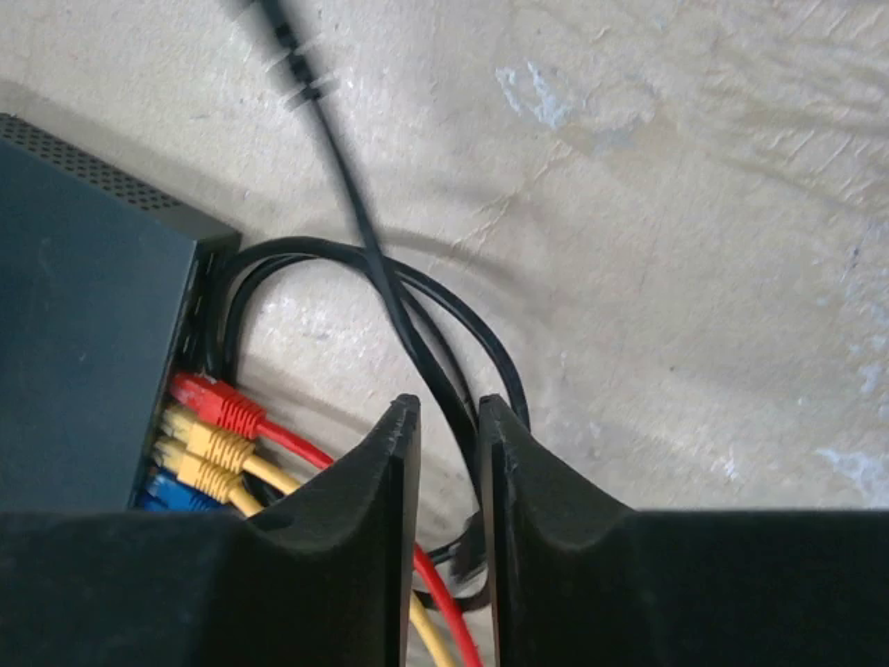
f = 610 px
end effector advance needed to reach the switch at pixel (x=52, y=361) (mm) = 61
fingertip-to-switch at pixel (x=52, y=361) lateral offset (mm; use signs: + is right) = -144
